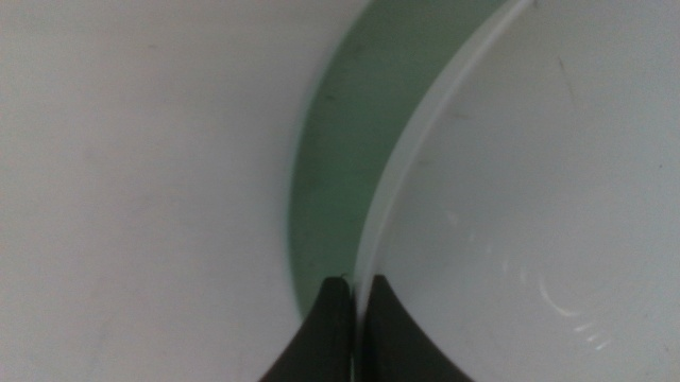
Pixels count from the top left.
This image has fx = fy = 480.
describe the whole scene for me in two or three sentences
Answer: a dark gripper at the bottom edge is at the rim of a big white round dish that fills the right side of the view. part of a green round item shows from behind the dish, and a plain pale surface covers the left. the picture is a bit blurry.
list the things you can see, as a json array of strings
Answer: ["white round dish", "green round item", "pale surface", "dark gripper fingers"]
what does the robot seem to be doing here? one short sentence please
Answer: it seems to be gripping a white round dish by its rim, either picking it up or putting it down.
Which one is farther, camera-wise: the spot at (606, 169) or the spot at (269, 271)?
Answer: the spot at (269, 271)
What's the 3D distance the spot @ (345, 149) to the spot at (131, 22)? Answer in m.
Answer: about 0.074 meters
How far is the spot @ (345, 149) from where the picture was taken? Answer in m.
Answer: about 0.154 meters
